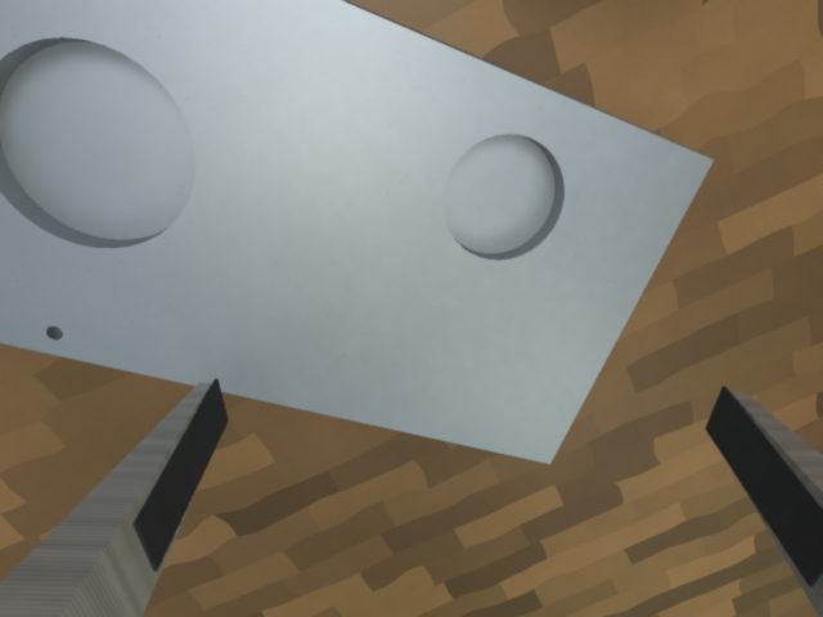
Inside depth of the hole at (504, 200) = 7 millimetres
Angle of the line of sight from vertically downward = 24 deg
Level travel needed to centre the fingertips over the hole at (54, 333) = 103 millimetres
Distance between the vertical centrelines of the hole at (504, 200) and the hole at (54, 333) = 127 millimetres
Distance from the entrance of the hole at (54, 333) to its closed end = 5 millimetres
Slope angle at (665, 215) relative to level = 0 deg
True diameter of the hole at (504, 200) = 34 millimetres
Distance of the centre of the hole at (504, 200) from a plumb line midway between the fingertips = 41 millimetres
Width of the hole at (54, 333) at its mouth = 4 millimetres
